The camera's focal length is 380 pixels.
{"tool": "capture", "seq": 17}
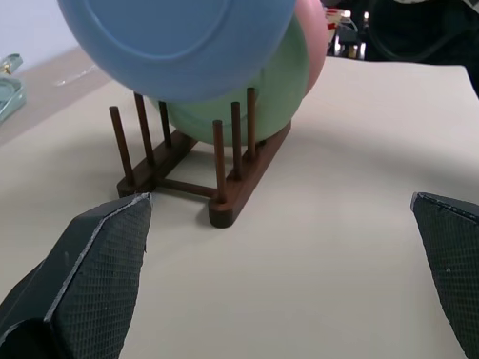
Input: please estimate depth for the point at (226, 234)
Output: About 31.5 cm
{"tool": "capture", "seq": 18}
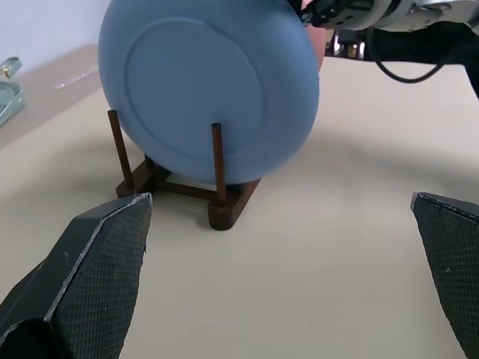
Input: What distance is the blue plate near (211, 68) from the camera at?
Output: About 24.6 cm
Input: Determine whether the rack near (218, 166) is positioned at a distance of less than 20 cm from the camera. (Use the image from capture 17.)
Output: Nope
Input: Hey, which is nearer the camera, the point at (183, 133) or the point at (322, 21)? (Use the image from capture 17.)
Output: The point at (322, 21)
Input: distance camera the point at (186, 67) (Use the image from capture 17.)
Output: About 24.5 cm
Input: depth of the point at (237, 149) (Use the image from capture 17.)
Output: About 33.9 cm
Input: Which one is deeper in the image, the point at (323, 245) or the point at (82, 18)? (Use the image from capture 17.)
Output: The point at (323, 245)
